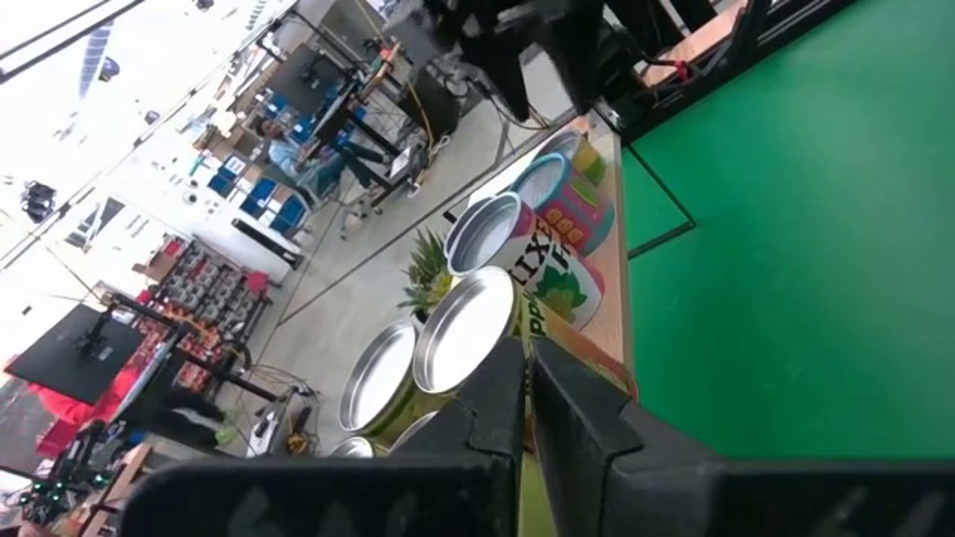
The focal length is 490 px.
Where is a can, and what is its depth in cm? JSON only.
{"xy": [552, 187], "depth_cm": 33.3}
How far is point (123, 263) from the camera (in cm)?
438.4
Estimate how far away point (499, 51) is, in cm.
37.5
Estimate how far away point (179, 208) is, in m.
4.55
